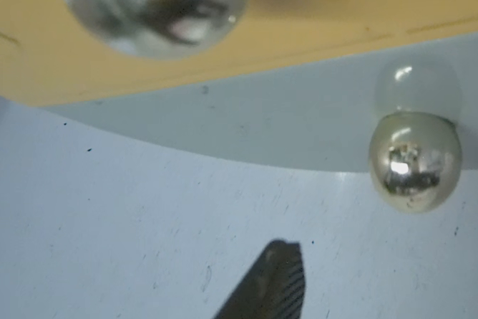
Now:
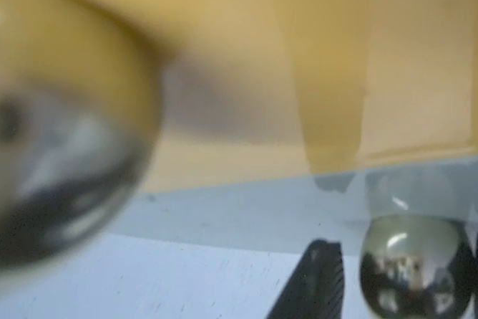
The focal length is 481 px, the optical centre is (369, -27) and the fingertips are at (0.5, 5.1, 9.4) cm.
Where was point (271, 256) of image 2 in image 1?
[285, 177]
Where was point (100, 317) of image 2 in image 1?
[122, 241]
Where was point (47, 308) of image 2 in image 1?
[72, 236]
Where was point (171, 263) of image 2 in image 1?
[188, 194]
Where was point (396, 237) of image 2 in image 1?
[400, 132]
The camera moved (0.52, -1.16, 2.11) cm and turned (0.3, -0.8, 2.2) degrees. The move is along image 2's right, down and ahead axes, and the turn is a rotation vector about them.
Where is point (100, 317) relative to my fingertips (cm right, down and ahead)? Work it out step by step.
Same point in image 1: (122, 241)
Lens distortion: small
Without the rotation = (122, 241) rotated by (-0.3, 0.8, -2.2) degrees = (140, 252)
Parallax in y = 252 − 317 = -65 px
Pixels from centre = 252 − (-27) = 279 px
Depth = (focal length × move down − pixels from centre × move ahead) ÷ parallax = (481 × (-1.16) − 279 × 2.11) ÷ (-65) = (-557.96 − 588.69) ÷ (-65) = -1146.65 ÷ (-65) = 17.6 cm
Right of the camera ≈ -9.9 cm
Down from the camera ≈ 11.7 cm
From the fingertips = (right, down, depth) − fingertips = (-9.9, 11.7, 17.6) − (0.5, 5.1, 9.4) = (-10.4, 6.6, 8.2) cm
Is that point where the fingertips would close? no
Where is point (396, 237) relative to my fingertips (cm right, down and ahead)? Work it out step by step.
Same point in image 1: (400, 132)
Lens distortion: small
Without the rotation = (400, 132) rotated by (-0.3, 0.8, -2.2) degrees = (413, 134)
Parallax in y = 134 − 237 = -103 px
Pixels from centre = 134 − (-27) = 161 px
Depth = (focal length × move down − pixels from centre × move ahead) ÷ parallax = (481 × (-1.16) − 161 × 2.11) ÷ (-103) = (-557.96 − 339.71) ÷ (-103) = -897.67 ÷ (-103) = 8.7 cm
Right of the camera ≈ 0.5 cm
Down from the camera ≈ 4.5 cm
From the fingertips = (right, down, depth) − fingertips = (0.5, 4.5, 8.7) − (0.5, 5.1, 9.4) = (0.0, -0.6, -0.7) cm
Is that point where the fingertips would close? yes
